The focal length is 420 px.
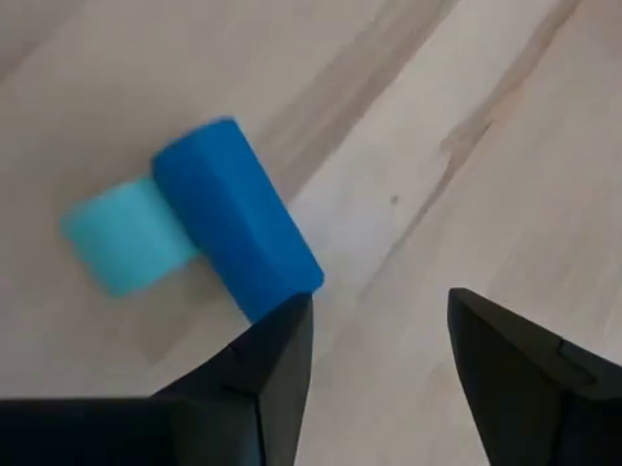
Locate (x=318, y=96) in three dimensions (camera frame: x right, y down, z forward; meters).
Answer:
(0.003, -0.053, 0.164)

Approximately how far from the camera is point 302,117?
162 millimetres

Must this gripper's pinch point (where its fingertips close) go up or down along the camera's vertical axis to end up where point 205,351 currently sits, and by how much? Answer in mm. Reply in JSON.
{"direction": "down", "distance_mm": 23}

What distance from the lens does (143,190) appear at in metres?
0.130

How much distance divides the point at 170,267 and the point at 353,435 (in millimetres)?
101

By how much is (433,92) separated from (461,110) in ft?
0.053

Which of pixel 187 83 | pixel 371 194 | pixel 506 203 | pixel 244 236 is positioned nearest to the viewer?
pixel 244 236

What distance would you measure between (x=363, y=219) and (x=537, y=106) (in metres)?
0.107

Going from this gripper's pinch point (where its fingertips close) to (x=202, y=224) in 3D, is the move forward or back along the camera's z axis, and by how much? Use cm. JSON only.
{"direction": "forward", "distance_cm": 2.1}

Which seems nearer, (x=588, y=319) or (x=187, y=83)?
(x=187, y=83)

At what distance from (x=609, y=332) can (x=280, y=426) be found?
0.218 m

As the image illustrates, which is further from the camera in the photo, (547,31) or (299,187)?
(547,31)

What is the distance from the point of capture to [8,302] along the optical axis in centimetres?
13.5

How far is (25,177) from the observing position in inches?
5.35

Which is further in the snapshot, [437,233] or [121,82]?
[437,233]

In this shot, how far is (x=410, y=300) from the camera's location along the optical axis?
177 mm

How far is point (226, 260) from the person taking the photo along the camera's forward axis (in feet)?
0.429

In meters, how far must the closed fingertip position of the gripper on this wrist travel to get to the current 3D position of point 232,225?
0.049

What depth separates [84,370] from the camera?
0.464ft

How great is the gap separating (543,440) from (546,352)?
0.050 ft

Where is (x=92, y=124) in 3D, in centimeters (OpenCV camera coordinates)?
(-7.1, -3.6, 14.1)

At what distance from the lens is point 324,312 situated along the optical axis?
0.544 feet

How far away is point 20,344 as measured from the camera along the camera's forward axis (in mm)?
136

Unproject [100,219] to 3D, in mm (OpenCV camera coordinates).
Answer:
(-62, -4, 126)

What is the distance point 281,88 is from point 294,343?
0.110 meters

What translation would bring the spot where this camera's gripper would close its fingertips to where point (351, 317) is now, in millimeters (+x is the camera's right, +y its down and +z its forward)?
(0, 15, 61)

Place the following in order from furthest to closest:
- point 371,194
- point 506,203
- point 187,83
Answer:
point 506,203, point 371,194, point 187,83
